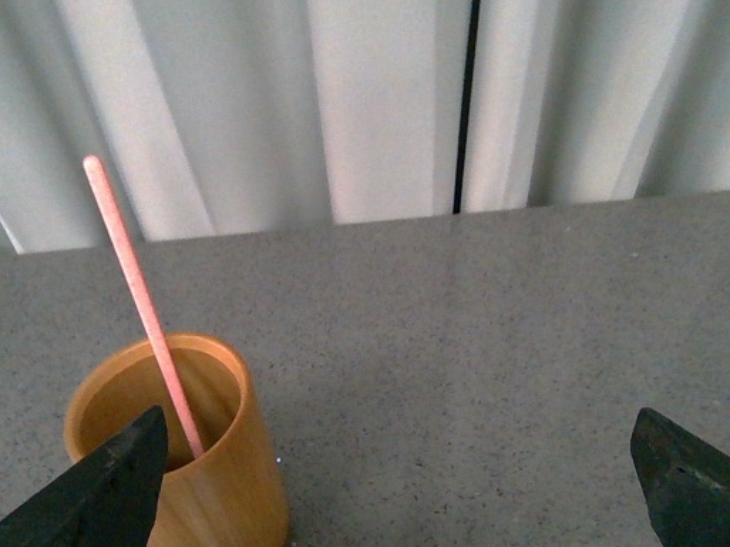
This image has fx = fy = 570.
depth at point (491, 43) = 46.4 cm
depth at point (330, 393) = 40.1 cm
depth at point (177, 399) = 26.8 cm
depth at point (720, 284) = 47.3 cm
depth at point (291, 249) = 52.7 cm
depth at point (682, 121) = 57.4 cm
